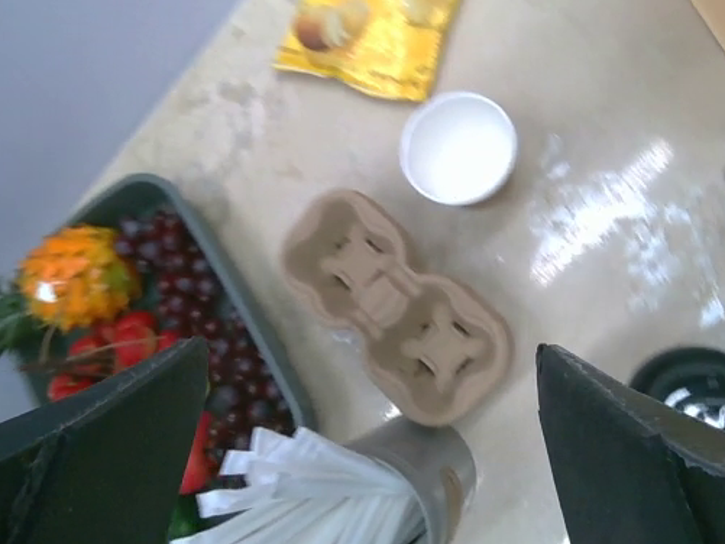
From where this photo was taken, how far away is point (404, 185)? Roughly is fine.
Answer:
approximately 53 centimeters
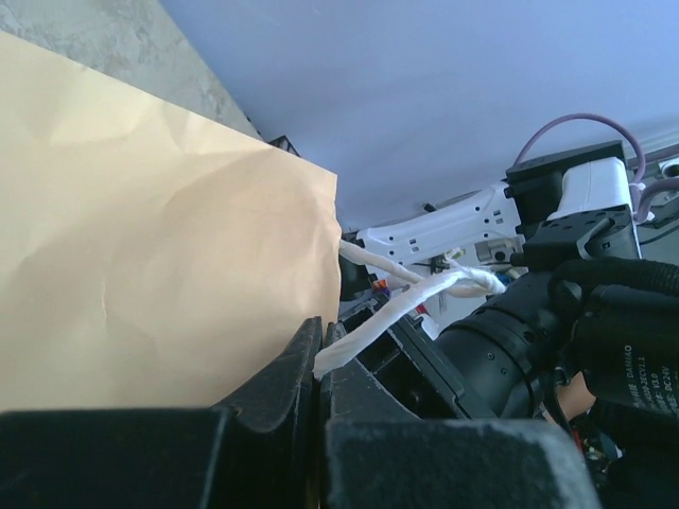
From where this photo was taken, how far away is point (151, 91)? Roughly is fine.
Answer:
approximately 48 centimeters
